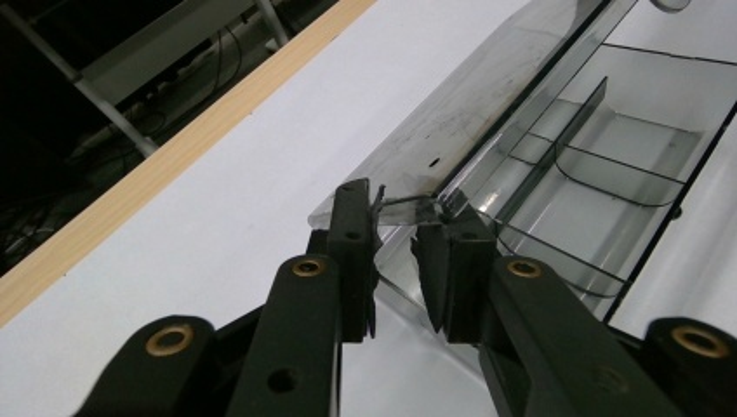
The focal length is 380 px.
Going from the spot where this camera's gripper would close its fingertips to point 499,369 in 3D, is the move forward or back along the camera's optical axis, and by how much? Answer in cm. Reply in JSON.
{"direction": "back", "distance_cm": 3.7}

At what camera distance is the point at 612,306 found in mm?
171

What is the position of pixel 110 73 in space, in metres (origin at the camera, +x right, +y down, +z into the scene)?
(-0.914, -0.478, 1.323)

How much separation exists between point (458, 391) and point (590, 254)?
94 mm

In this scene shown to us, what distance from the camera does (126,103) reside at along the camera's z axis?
1.732 meters

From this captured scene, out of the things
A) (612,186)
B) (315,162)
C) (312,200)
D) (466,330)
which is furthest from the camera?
(315,162)

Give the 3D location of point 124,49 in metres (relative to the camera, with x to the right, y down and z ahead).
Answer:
(-0.859, -0.560, 1.315)

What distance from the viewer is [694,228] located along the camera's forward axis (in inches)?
7.15

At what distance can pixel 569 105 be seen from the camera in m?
0.247

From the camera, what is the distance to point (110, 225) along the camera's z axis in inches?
13.91

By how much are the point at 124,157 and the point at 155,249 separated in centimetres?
158.4

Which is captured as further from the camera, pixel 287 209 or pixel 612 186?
pixel 287 209

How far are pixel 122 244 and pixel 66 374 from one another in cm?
9.9

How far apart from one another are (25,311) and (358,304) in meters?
0.336

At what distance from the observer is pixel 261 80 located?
1.398 ft

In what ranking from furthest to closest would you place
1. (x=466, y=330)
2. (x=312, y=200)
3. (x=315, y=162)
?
(x=315, y=162) > (x=312, y=200) > (x=466, y=330)

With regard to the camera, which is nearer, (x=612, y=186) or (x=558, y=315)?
(x=558, y=315)

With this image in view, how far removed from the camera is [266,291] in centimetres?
23.2

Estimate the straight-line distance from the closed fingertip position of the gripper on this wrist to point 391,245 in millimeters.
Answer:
114

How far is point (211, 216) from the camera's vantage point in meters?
0.287

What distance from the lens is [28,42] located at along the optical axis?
3.740 ft

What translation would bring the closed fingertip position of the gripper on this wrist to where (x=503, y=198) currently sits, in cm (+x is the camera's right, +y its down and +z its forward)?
(6.9, -0.8, 10.8)

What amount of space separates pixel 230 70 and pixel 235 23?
1.476 ft

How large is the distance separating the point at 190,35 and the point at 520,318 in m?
1.669

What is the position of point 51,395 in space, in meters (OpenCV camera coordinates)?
(-0.197, 0.116, 0.233)

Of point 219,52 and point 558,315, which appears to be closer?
point 558,315

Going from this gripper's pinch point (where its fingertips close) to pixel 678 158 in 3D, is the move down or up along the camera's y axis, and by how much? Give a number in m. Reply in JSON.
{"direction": "up", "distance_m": 0.029}
